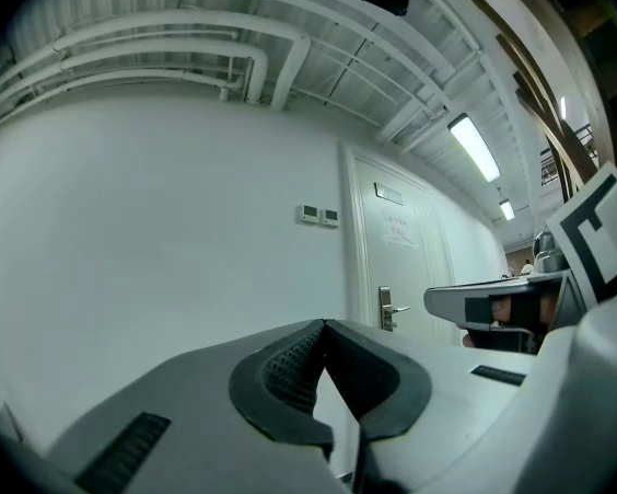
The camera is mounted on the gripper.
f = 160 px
[request] So which is further, the spot at pixel column 333, row 129 or the spot at pixel column 438, row 170?
[reply] The spot at pixel column 438, row 170
[request] So which is further, the spot at pixel column 397, row 141 or the spot at pixel column 354, row 290?
[reply] The spot at pixel column 397, row 141
[request] So which is further, the spot at pixel column 446, row 190 or the spot at pixel column 323, row 107?
[reply] The spot at pixel column 446, row 190
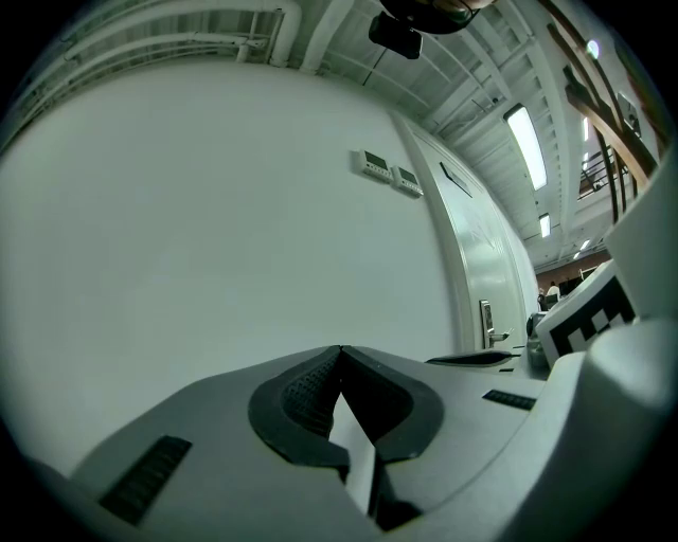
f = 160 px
[request] So which is further, the spot at pixel column 337, row 300 or the spot at pixel column 414, row 282?
[reply] The spot at pixel column 414, row 282
[request] So which is further, the spot at pixel column 394, row 216 or the spot at pixel column 340, row 223?
[reply] The spot at pixel column 394, row 216
[request] So which is further, the spot at pixel column 443, row 312 or the spot at pixel column 442, row 201?
[reply] The spot at pixel column 442, row 201
